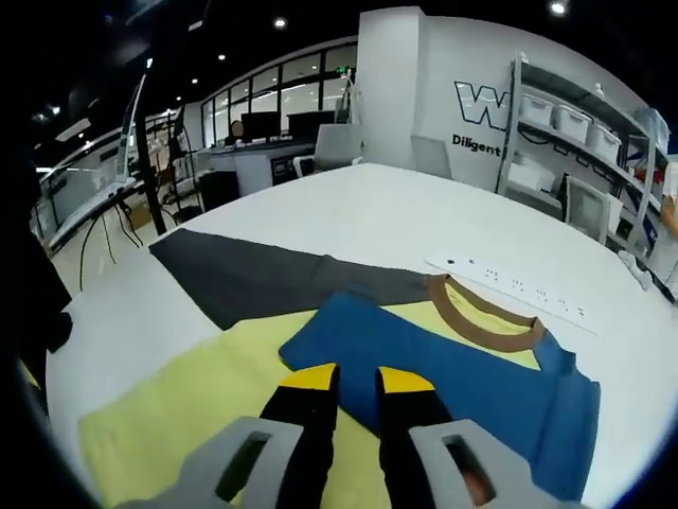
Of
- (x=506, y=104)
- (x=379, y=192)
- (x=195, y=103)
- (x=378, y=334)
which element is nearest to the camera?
(x=378, y=334)

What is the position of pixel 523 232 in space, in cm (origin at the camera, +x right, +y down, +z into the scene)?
(38.3, -7.3, 38.8)

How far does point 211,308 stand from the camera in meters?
0.189

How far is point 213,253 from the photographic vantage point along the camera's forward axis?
0.272 m

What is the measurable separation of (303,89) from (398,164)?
2.442 m

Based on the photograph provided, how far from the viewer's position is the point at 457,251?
0.298 metres

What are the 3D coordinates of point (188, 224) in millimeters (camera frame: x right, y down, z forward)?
(-334, -84, 362)

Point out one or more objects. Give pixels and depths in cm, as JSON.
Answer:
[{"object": "white power strip", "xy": [509, 286], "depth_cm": 23.6}, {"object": "brown collar", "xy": [479, 318], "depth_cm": 18.9}, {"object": "dark grey template", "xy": [254, 278], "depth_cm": 23.2}]

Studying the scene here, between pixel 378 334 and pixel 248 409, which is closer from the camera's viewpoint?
pixel 248 409

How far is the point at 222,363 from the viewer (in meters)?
0.140

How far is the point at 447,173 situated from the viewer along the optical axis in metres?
1.653

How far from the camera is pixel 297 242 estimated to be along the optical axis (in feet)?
0.998

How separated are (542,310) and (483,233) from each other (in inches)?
7.78

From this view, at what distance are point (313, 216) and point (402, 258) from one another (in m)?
0.180

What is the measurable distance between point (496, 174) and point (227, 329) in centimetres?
247.4

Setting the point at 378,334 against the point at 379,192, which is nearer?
the point at 378,334

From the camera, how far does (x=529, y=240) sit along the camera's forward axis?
0.358m

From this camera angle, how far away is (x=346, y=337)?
0.564 ft
